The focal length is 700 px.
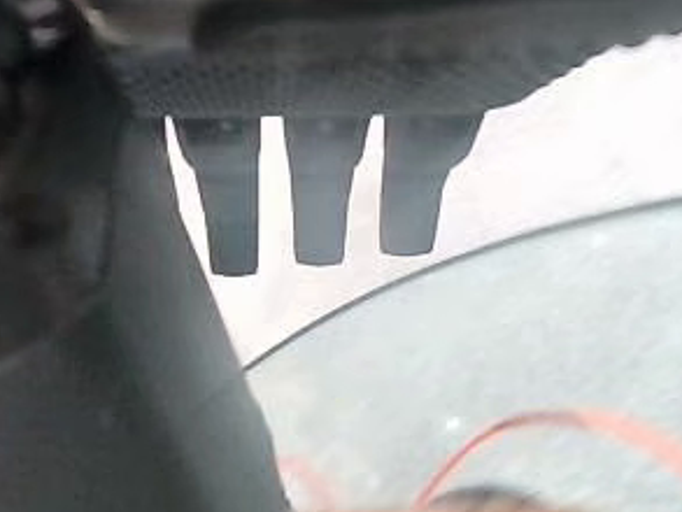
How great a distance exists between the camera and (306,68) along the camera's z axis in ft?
0.204

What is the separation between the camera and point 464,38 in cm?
6.0

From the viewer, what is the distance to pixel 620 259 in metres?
0.603

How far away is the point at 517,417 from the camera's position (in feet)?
1.948

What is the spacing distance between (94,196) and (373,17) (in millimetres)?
26

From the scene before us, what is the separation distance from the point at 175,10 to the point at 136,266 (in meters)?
0.020

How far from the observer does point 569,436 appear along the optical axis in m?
0.550

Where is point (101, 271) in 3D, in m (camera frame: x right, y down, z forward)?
(-0.019, 0.001, 0.054)

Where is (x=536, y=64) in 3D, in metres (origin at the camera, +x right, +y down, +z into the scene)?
(0.017, -0.016, 0.064)

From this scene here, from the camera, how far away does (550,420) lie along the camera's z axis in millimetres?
570

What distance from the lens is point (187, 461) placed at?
62mm

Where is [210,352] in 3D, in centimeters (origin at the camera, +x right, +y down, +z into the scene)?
(-1.3, 0.9, 6.6)

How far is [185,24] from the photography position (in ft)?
0.181

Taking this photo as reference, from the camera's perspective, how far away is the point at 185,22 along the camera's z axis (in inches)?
2.17
